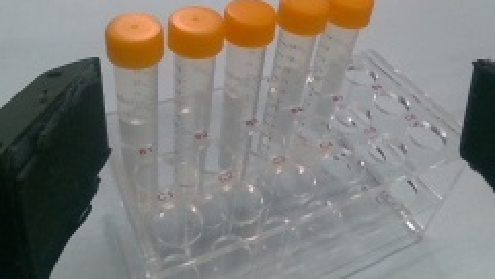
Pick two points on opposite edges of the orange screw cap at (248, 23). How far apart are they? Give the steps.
Real span: about 2.0 cm
Endpoints: (224, 23), (276, 23)
Apparent span = 276 - 224 = 52 px
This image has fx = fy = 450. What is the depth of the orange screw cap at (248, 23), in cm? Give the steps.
Depth = focal length * real span / apparent span = 450 * 2.0 / 52 = 17.3 cm
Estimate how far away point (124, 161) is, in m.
0.176
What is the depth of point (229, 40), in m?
0.174
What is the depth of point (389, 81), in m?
0.233
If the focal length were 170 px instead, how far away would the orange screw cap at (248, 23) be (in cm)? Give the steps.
Depth = focal length * real span / apparent span = 170 * 2.0 / 52 = 6.5 cm
